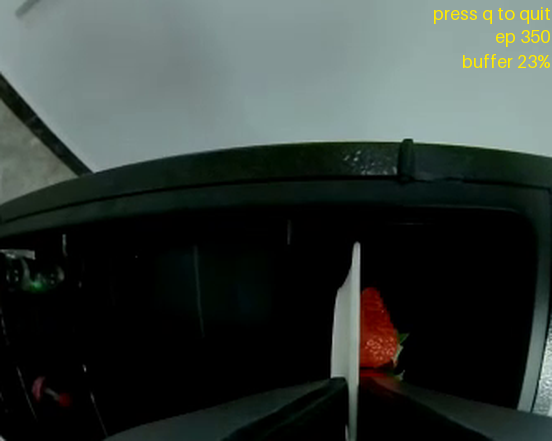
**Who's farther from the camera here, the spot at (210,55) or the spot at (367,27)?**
spot at (210,55)

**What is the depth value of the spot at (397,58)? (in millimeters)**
344

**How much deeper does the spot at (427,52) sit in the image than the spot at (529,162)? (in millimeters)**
241

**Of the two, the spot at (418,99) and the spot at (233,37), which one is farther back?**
spot at (233,37)

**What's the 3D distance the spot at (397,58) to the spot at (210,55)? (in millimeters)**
314

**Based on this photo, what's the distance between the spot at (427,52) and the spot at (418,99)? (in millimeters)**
96

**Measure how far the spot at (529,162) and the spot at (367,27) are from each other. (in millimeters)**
383

